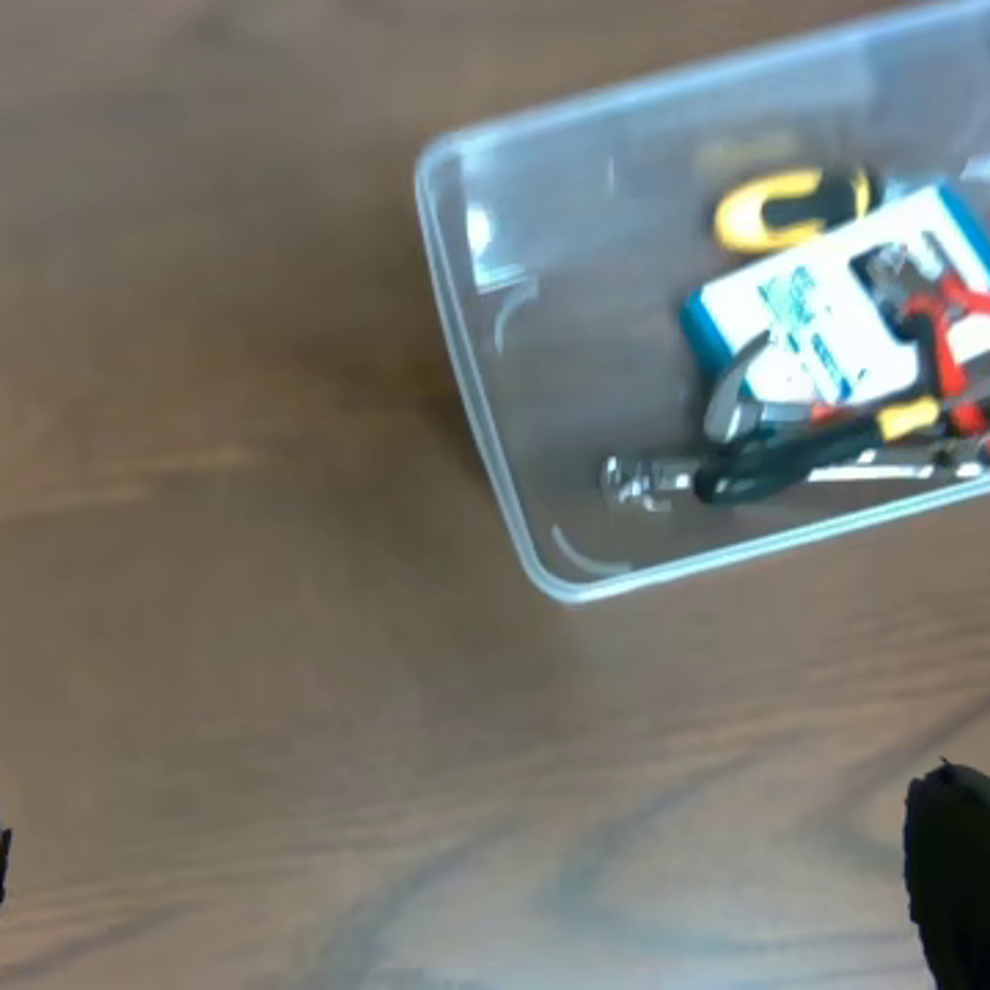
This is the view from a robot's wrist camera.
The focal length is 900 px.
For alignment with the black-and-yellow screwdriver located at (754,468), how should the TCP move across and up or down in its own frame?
Right by 0.120 meters, then down by 0.082 meters

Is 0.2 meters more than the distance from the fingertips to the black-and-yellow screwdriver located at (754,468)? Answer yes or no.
No

